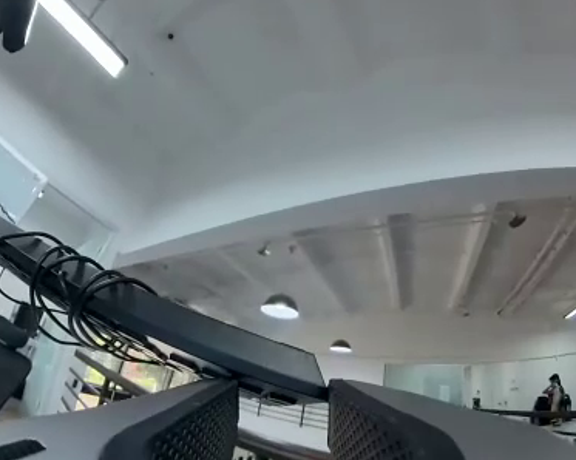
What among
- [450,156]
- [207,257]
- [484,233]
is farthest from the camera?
[207,257]

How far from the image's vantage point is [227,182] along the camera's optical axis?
6.119ft

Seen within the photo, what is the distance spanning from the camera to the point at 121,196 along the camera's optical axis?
2256 mm

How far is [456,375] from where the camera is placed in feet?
14.720

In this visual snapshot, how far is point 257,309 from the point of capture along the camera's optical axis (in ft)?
20.330

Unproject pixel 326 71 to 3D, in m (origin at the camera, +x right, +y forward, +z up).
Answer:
(0.348, 1.943, 1.451)

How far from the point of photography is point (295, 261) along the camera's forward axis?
432.0 centimetres

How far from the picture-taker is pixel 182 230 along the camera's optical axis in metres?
1.753

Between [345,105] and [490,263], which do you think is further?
[490,263]

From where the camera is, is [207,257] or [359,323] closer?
[207,257]

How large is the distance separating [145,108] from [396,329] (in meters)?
6.564

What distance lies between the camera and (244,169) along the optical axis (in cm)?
186.5

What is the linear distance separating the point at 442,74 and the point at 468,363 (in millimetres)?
5958

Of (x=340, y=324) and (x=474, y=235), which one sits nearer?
(x=474, y=235)

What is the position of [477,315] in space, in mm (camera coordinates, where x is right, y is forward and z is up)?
(4807, 4624, -2001)

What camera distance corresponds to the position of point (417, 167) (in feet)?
3.683

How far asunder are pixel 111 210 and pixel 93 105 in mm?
1185

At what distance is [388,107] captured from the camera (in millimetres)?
1539

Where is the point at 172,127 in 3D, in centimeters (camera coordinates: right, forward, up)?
(-131.7, 245.8, 121.3)

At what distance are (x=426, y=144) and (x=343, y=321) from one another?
5.543 meters

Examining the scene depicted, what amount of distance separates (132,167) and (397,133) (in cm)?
266.6

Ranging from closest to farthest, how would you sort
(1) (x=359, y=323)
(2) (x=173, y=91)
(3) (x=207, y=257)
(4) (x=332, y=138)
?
(4) (x=332, y=138)
(2) (x=173, y=91)
(3) (x=207, y=257)
(1) (x=359, y=323)

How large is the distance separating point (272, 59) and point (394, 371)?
22.202 ft
